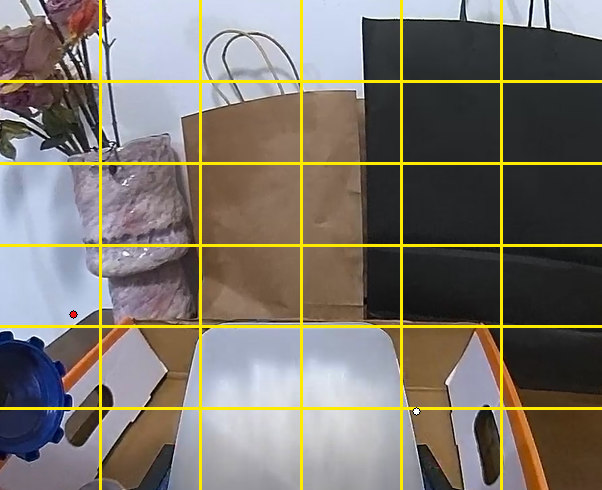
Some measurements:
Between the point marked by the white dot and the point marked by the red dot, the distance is 24 inches.
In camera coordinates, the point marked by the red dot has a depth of 26 inches.
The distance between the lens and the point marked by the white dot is 12 inches.
